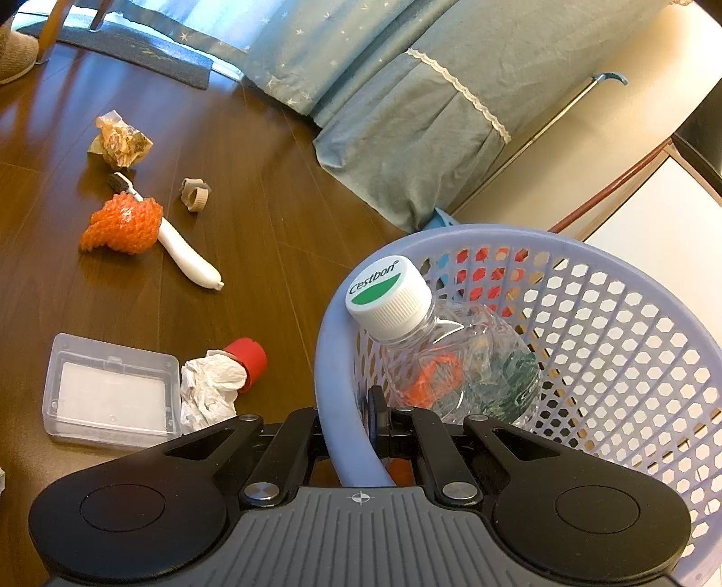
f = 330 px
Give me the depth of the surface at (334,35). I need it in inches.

Looks like 25 in.

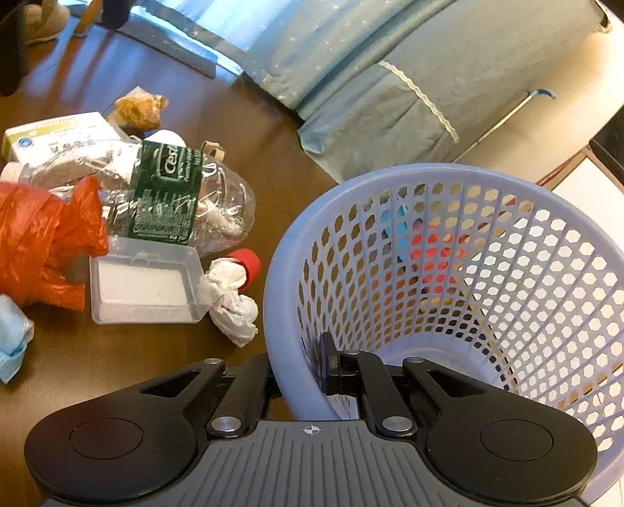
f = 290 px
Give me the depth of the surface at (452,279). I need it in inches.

Looks like 9 in.

